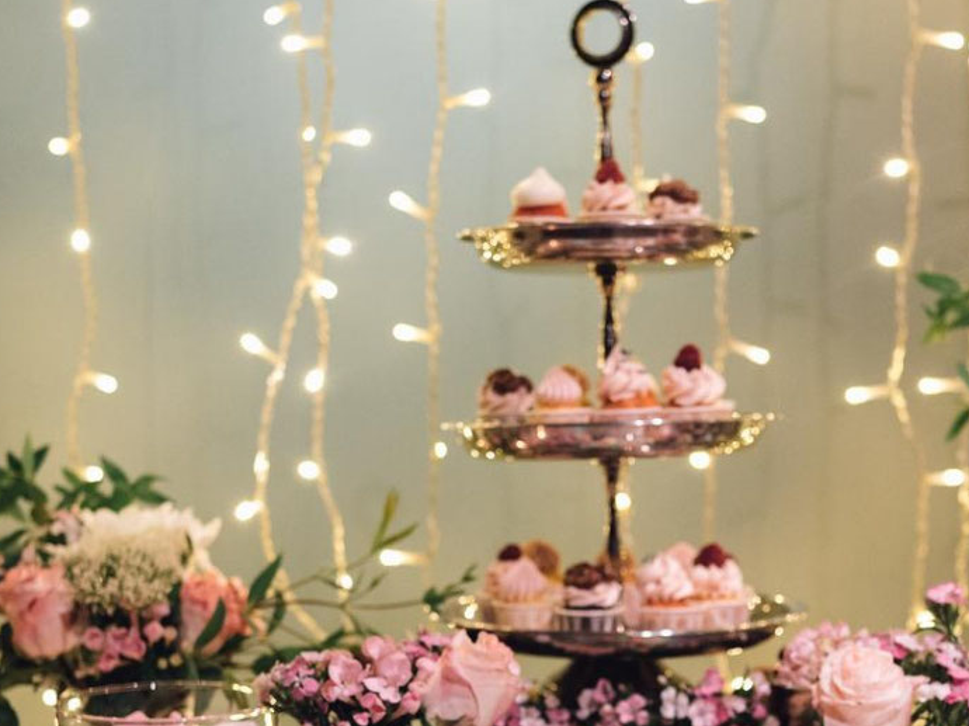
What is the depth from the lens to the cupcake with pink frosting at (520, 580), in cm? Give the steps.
Edges: (520, 543), (520, 631)
Real size across the line of sight ≈ 9.6 cm
Size in the image = 631 - 543 = 88 px
Focal length ≈ 2260 px
Distance from the camera = focal length × real size / size in the image = 2260 × 9.6 / 88 = 246.5 cm
